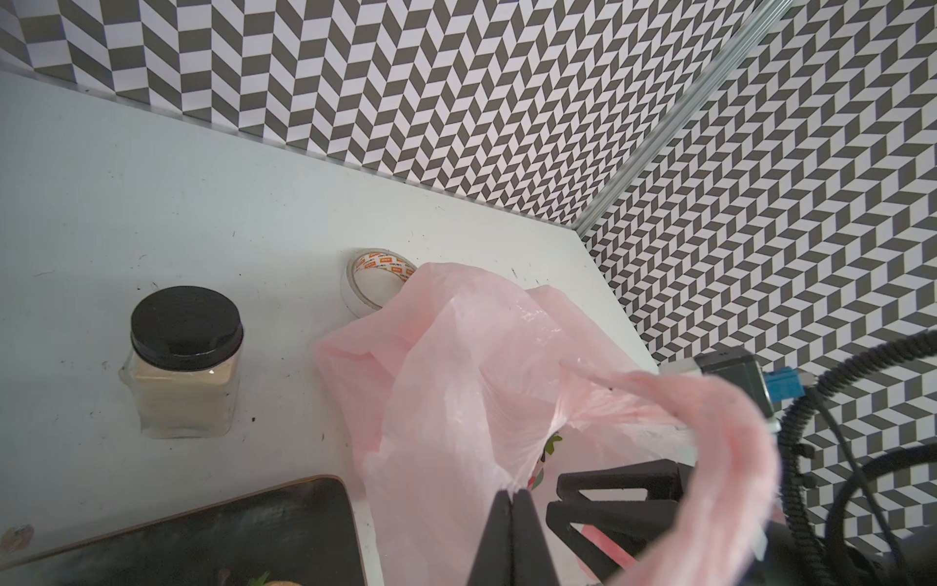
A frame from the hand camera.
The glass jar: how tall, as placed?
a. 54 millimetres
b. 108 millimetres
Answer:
b
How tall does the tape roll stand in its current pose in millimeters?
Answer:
20 millimetres
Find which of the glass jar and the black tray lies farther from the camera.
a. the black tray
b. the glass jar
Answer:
a
